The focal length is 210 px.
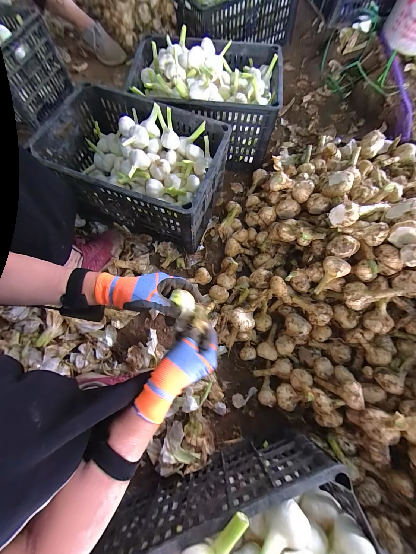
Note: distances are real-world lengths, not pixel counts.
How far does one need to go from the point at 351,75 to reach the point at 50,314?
1348mm

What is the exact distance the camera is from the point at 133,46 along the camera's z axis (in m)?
0.911

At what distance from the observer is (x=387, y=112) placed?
2.358 ft

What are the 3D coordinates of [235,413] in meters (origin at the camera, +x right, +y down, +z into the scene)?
(0.069, 0.340, 0.519)

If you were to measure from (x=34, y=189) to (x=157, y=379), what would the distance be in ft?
1.316

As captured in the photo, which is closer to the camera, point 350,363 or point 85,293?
point 85,293

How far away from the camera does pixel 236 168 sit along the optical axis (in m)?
0.781

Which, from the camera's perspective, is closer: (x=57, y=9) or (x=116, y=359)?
(x=116, y=359)

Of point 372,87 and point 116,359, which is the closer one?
point 116,359

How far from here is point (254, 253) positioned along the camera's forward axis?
645mm

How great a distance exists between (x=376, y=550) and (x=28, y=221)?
2.374 feet

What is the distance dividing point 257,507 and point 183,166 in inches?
28.12

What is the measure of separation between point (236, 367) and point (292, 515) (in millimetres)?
291

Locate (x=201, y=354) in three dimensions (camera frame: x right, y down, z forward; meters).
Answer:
(-0.009, 0.118, 0.315)

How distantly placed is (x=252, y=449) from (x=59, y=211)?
66.7 centimetres

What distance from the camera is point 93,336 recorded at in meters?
0.568

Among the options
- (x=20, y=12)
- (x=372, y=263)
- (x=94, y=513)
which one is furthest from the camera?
(x=20, y=12)

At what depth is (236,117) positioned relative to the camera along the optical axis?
607 mm

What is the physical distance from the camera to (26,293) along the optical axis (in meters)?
0.316

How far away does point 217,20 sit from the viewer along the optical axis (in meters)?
0.765

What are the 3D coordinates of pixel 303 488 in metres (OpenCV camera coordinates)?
(0.134, 0.296, 0.291)

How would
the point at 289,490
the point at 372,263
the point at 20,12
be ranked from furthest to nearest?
1. the point at 20,12
2. the point at 372,263
3. the point at 289,490

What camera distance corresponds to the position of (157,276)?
0.367m
